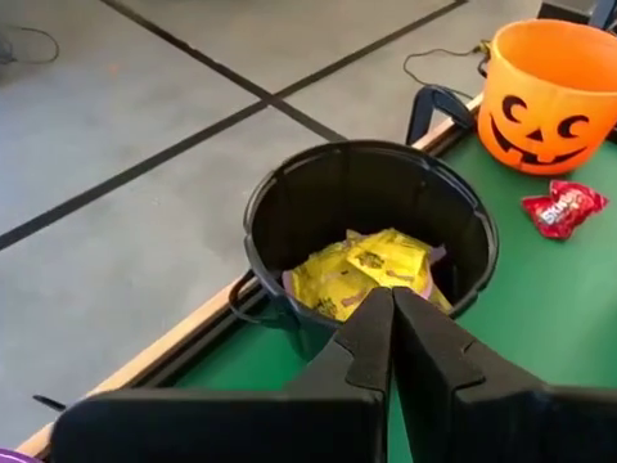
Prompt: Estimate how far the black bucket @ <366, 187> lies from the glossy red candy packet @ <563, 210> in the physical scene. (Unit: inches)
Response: around 9 inches

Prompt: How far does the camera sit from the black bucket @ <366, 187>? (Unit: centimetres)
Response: around 37 centimetres

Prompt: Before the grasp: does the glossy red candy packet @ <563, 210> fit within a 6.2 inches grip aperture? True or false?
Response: true

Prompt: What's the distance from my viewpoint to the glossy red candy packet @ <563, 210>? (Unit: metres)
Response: around 0.46 metres

